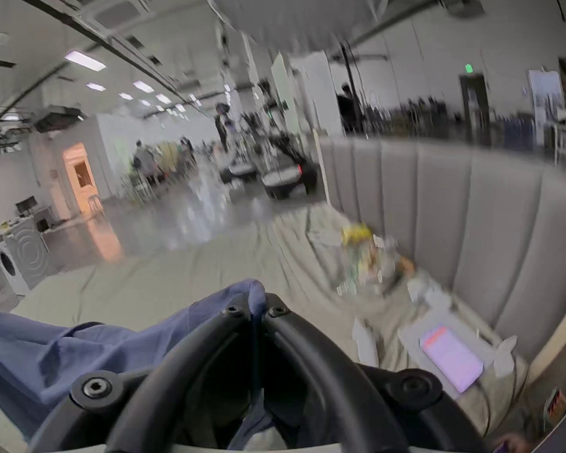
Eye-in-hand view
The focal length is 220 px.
more remote of the spot at 115,102 and the spot at 123,231:
The spot at 115,102
farthest of the spot at 397,272 and the spot at 395,51:
The spot at 395,51
closer one (the spot at 177,71, the spot at 267,204):
The spot at 267,204
depth at the spot at 425,336:
0.41 m
the spot at 115,102 → the spot at 395,51 length:
10.70 m
